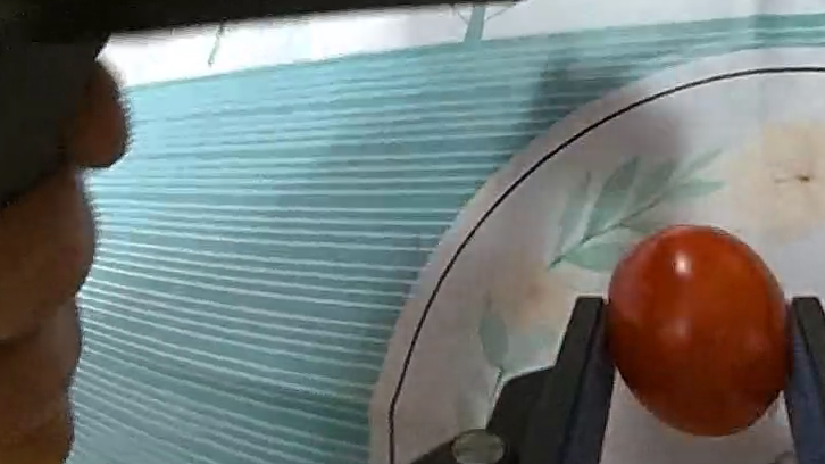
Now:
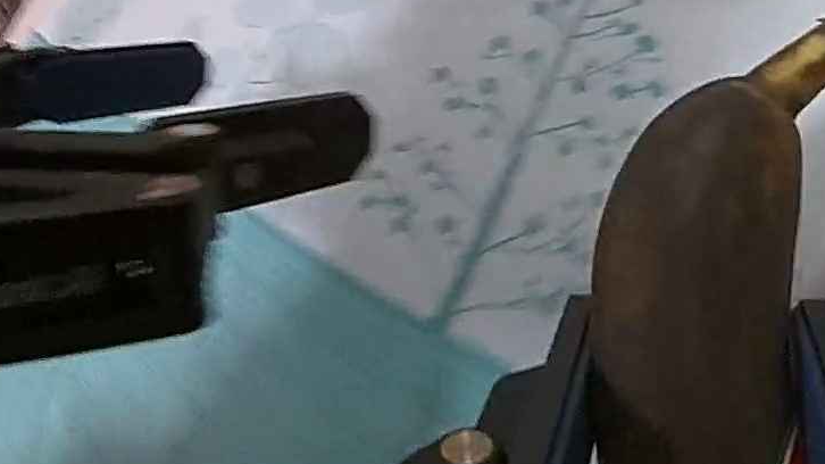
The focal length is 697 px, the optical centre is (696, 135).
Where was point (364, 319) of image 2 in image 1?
[404, 69]
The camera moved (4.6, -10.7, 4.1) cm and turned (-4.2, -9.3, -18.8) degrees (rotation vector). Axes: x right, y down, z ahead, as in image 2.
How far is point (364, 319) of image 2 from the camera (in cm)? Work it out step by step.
Same point in image 1: (404, 69)
Lens distortion: too large to triangulate
Estimated depth ~ 16.8 cm
